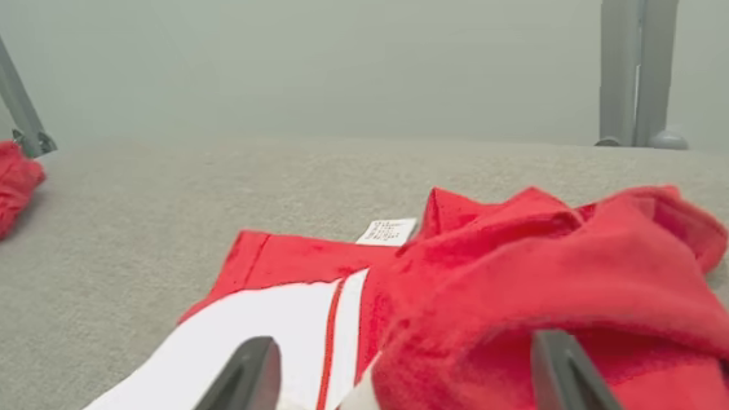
[request] please estimate depth for pixel [436, 325]
I need it in inches. A rough figure will do.
[reply] 5
[request] I want to know how far pixel [447, 39] is from pixel [177, 163]. I need it in inches. A rough figure will do.
[reply] 15
[request] From where this photo was taken, how far away is pixel [128, 214] in inches? A rough figure will do.
[reply] 17
[request] Is pixel [177, 163] set back farther from the camera than pixel [20, 241]? Yes or no?
[reply] yes
[request] From where this photo was taken, how far away is pixel [447, 39] in inches? A rough figure will do.
[reply] 30
